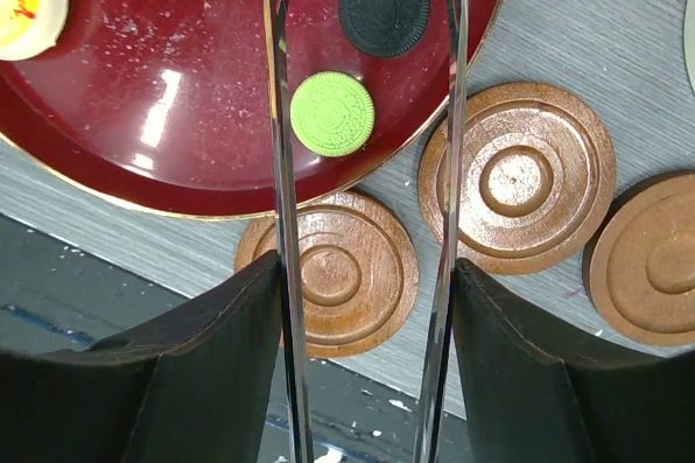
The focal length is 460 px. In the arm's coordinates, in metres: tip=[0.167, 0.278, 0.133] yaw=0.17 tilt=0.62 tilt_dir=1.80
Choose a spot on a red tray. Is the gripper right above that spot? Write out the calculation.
Red tray: at (144, 107)
Spot straight below the gripper: (379, 190)
Gap right in the picture ≈ -0.129 m
Gap up in the picture ≈ 0.046 m
Picture right, in the arm's axes = (cos(yaw), sin(yaw)) = (cos(0.17), sin(0.17)) = (0.986, 0.169)
Picture up, in the arm's axes = (-sin(yaw), cos(yaw)) = (-0.169, 0.986)
Move = gap right × picture right + gap up × picture up = -0.129 × (0.986, 0.169) + 0.046 × (-0.169, 0.986) = (-0.135, 0.024) m
Target = tip + move = (0.167, 0.278) + (-0.135, 0.024) = (0.032, 0.302) m
Length of the move = √((-0.135)² + 0.024²) = 0.137 m
Lined up (within 0.02 m)? 0.137 ≥ 0.02, so no
